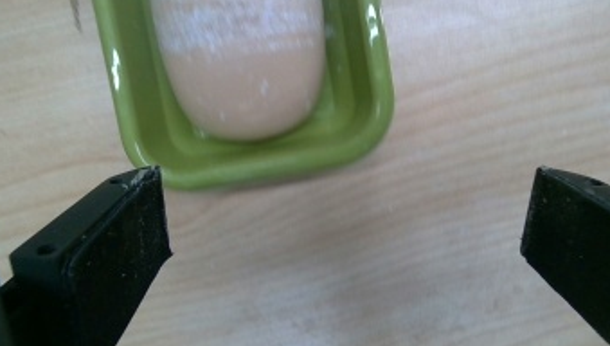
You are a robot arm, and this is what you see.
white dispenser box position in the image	not in frame
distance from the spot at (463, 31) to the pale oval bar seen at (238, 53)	95 mm
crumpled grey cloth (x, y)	no crumpled grey cloth visible
